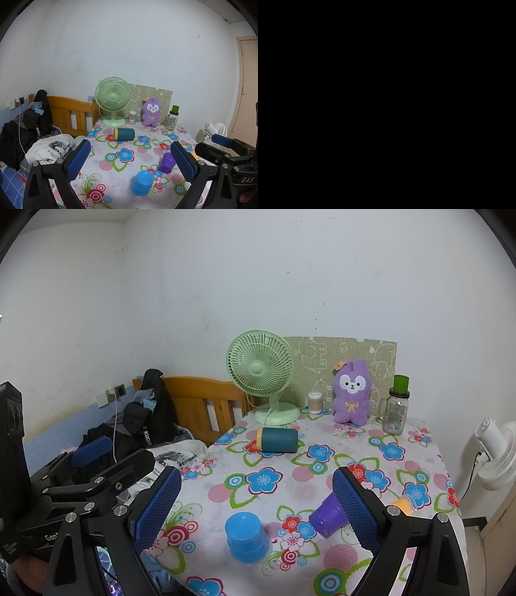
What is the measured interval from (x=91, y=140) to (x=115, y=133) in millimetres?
138

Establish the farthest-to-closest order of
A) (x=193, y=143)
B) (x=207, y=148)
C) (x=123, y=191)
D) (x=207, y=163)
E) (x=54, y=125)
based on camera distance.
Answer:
(x=54, y=125) → (x=193, y=143) → (x=207, y=163) → (x=123, y=191) → (x=207, y=148)

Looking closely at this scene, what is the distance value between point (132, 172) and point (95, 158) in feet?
0.54

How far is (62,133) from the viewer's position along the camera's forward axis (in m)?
0.82

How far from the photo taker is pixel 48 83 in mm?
709

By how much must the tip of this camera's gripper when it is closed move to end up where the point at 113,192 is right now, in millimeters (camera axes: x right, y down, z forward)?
(-52, 219, 104)

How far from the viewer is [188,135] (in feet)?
2.12

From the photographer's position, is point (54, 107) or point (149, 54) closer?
point (149, 54)

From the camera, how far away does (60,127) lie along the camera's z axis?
0.82 m

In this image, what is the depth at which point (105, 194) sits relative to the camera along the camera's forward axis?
21.9 centimetres

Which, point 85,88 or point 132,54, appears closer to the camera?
point 132,54

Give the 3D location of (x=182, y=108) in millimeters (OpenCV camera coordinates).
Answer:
(470, -34, 807)

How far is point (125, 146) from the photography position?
479mm

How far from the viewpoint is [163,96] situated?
2.544 feet

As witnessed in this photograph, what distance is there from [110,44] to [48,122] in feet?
2.88

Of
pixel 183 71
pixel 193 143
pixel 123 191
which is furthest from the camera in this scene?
pixel 183 71

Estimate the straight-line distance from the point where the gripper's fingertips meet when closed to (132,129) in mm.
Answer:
421

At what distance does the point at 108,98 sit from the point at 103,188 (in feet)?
1.49

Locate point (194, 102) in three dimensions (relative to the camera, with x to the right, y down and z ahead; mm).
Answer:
(609, -90, 787)

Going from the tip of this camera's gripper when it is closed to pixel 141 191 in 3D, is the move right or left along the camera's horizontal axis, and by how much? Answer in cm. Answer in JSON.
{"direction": "right", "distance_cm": 3.3}

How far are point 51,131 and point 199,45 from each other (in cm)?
165.2

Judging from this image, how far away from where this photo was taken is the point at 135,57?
26.56 inches

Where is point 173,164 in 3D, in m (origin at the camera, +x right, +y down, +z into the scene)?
(0.169, 0.202, 0.320)

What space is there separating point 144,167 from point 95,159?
0.20m

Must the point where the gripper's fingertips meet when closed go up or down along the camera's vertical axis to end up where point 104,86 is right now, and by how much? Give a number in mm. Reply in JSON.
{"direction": "up", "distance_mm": 179}

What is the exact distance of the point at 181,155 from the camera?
0.08 m

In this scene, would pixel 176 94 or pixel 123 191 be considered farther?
pixel 176 94
